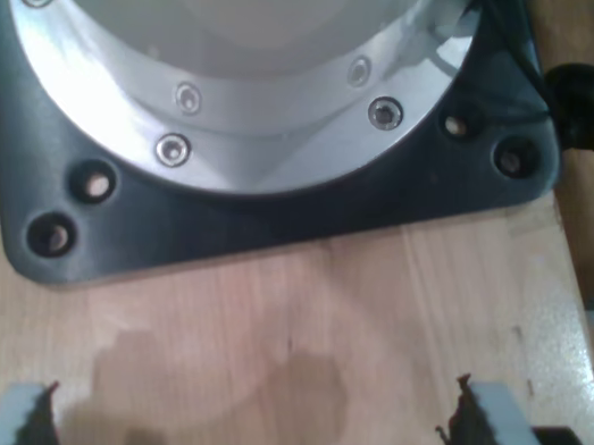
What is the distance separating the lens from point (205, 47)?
12.7cm

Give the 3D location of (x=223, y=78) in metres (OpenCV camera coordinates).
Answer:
(-0.015, -0.030, 0.143)

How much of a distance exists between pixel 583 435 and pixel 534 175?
0.066 m

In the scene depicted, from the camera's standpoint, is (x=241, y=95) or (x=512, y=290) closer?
(x=241, y=95)

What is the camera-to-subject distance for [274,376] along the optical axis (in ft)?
0.579

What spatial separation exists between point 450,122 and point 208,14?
0.290 feet

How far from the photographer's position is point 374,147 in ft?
0.557

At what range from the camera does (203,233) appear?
17.6 centimetres

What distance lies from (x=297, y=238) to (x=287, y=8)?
7.4 cm

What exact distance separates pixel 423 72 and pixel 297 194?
4.3cm

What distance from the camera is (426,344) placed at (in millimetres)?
180

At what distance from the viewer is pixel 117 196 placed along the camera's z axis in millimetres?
175

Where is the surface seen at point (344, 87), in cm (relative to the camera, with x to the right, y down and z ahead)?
(1.1, -3.1, 16.2)

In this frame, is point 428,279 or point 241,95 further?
point 428,279

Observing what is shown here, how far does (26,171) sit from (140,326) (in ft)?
0.161

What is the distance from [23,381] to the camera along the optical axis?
174 mm

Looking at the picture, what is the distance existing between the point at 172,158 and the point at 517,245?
9.2cm

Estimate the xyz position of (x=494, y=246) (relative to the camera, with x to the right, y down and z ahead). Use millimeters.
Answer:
(51, 6, 183)

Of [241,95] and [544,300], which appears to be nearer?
[241,95]

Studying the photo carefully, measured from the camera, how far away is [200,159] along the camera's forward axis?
0.549 feet

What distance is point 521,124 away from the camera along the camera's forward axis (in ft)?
0.599
